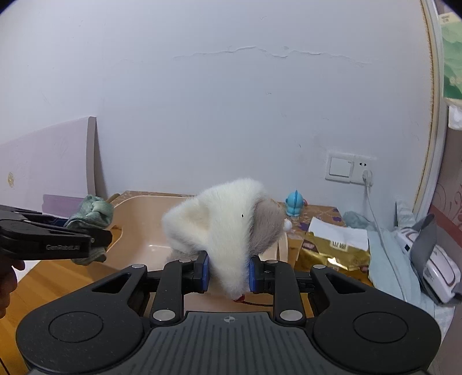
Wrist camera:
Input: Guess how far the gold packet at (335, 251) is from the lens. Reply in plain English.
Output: From the viewpoint of this photo, the gold packet at (335, 251) is 34.0 cm away.
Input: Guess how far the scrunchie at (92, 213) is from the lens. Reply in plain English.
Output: From the viewpoint of this photo, the scrunchie at (92, 213) is 19.0 cm away.
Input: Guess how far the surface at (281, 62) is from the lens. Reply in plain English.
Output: From the viewpoint of this photo, the surface at (281, 62) is 49.2 cm away.
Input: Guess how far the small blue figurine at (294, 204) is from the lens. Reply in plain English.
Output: From the viewpoint of this photo, the small blue figurine at (294, 204) is 56.3 cm away.
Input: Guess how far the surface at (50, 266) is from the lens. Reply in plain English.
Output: From the viewpoint of this photo, the surface at (50, 266) is 34.9 cm away.
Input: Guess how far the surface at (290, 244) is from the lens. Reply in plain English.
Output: From the viewpoint of this photo, the surface at (290, 244) is 46.4 cm away.
